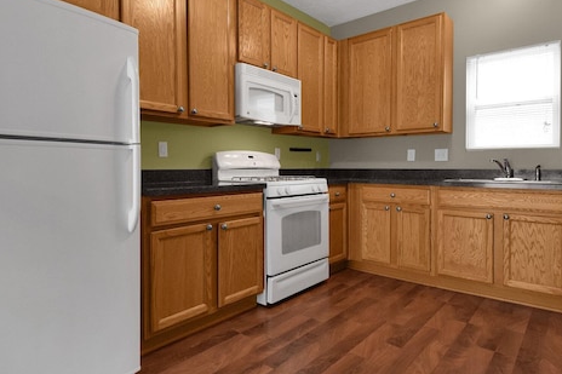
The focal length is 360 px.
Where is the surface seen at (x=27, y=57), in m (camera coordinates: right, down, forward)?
(-0.94, -0.48, 1.29)

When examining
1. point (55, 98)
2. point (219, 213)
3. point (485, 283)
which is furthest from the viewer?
point (485, 283)

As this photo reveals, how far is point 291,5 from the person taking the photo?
3.68m

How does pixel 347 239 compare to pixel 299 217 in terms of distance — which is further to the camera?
pixel 347 239

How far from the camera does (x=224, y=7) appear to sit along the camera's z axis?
264cm

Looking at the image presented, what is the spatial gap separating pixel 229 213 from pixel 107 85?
115 cm

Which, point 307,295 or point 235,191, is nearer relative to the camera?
point 235,191

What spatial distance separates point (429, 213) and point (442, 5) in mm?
2030

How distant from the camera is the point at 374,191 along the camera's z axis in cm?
340

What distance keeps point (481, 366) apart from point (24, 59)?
2490 mm

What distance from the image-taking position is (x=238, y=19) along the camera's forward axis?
277 cm

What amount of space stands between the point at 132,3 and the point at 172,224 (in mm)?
1349

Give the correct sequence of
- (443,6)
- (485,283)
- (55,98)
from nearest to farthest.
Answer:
(55,98), (485,283), (443,6)

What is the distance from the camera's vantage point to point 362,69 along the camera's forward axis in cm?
372

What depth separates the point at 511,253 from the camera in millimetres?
2734

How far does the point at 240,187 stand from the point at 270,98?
0.99 metres

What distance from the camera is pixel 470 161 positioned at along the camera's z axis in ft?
11.0

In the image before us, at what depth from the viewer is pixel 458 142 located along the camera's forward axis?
3401 millimetres

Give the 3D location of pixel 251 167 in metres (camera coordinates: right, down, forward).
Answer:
(-0.26, -0.18, 3.16)

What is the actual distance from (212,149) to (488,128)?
2524 mm

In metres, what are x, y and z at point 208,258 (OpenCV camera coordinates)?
(-0.46, 0.45, 2.28)

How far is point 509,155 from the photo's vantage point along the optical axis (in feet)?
10.3

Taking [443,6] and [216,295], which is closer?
[216,295]
